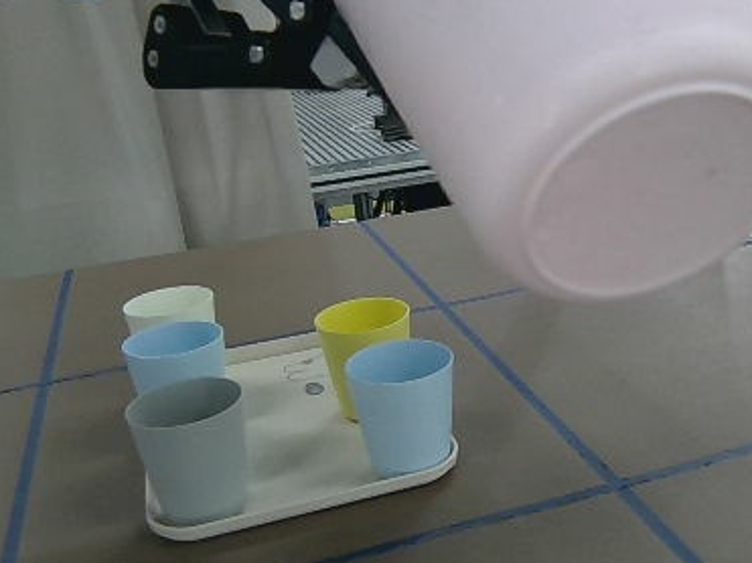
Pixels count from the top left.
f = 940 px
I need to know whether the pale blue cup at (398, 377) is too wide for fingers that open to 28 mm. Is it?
Yep
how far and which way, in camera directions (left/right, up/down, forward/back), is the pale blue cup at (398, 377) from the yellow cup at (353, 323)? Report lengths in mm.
44 mm to the right; 38 mm down; 89 mm back
